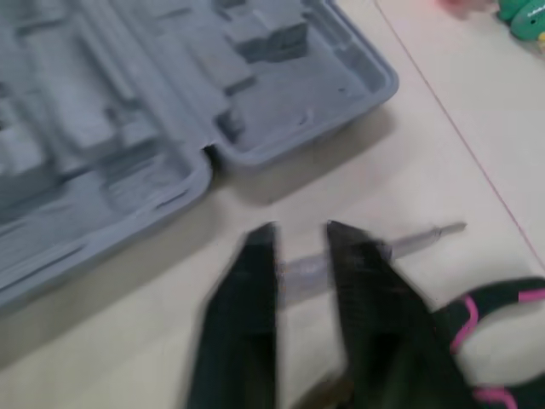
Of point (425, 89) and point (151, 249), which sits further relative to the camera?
point (425, 89)

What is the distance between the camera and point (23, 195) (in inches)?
5.02

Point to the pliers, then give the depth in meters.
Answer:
(486, 312), 0.154 meters

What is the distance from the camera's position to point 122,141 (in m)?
0.145

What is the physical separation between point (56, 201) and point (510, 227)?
24.3 cm

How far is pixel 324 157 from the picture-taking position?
18.5 cm

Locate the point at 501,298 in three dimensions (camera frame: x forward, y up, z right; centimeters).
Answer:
(15.8, -4.5, 11.0)

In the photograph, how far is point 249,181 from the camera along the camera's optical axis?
0.166 metres

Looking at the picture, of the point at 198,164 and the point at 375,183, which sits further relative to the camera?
the point at 375,183

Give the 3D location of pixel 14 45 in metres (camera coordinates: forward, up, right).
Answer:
(0.150, 0.072, -0.117)

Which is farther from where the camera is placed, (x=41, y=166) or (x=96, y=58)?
(x=96, y=58)

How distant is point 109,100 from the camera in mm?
150

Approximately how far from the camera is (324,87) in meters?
0.193

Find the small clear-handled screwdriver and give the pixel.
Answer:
(410, 238)

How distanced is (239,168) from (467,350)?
0.141 metres

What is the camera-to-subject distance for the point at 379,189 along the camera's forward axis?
187 millimetres

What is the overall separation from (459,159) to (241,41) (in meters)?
0.154

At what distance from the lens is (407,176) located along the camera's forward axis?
0.644 feet

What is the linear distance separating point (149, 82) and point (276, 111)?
0.064 metres
